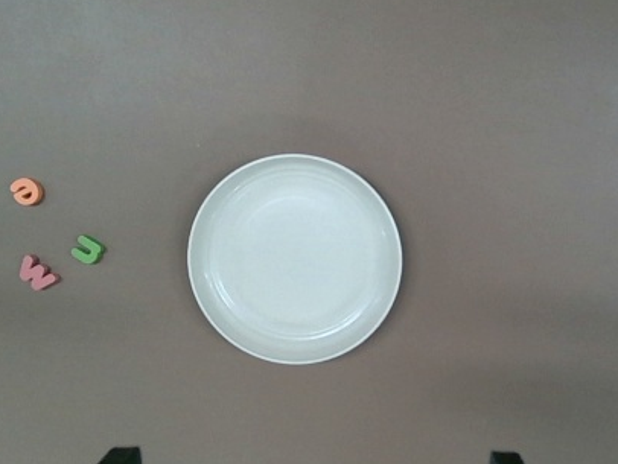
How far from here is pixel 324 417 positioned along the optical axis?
1.946 ft

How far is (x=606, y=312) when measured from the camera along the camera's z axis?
550 mm

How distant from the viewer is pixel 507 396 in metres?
0.571

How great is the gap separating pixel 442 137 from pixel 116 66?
310mm

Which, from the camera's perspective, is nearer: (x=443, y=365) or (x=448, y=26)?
(x=448, y=26)

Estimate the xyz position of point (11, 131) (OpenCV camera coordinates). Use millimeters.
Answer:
(-281, -95, 585)

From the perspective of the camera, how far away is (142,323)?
59.9 centimetres

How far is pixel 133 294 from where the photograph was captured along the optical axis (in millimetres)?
595

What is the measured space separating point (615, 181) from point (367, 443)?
1.164 ft

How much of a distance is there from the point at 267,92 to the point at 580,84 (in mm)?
290

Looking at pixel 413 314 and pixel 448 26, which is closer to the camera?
pixel 448 26

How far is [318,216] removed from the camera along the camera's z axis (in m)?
0.559

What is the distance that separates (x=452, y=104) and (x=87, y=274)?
1.277 feet

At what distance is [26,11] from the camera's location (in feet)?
1.864

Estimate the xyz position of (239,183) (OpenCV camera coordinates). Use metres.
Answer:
(-0.063, -0.044, 0.552)

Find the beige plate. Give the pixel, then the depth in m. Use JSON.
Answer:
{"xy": [293, 259], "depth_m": 0.569}

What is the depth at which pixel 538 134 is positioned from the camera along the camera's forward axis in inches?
21.09
